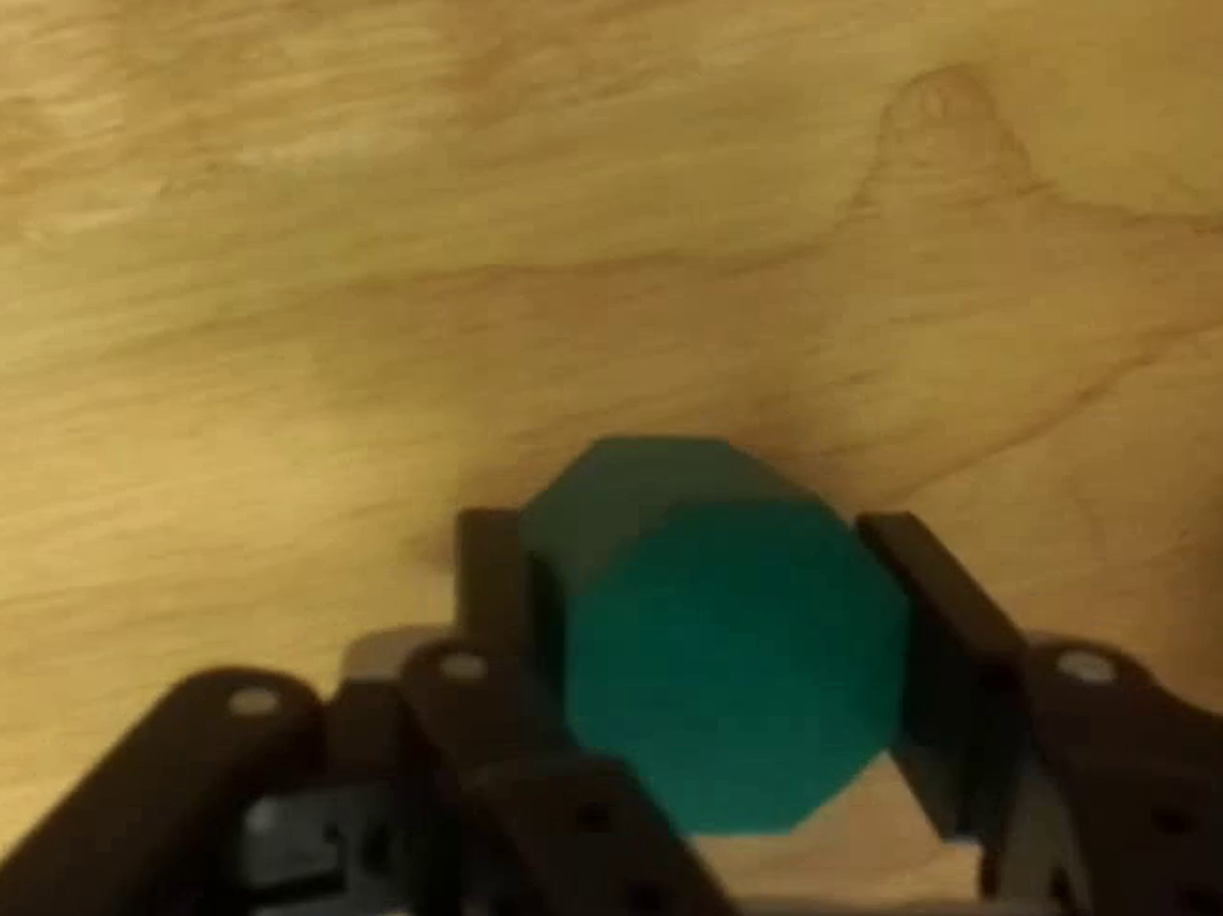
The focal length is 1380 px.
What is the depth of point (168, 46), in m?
0.165
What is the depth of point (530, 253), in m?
0.174
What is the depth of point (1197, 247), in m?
0.181
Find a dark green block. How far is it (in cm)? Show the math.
Pixel: (730, 666)
Endpoints: (573, 463), (844, 789)
Apparent size = √((844 − 573)² + (789 − 463)²) = 424 px
Real size ≈ 5.0 cm
Depth = focal length × real size / apparent size = 1380 × 5.0 / 424 = 16.3 cm
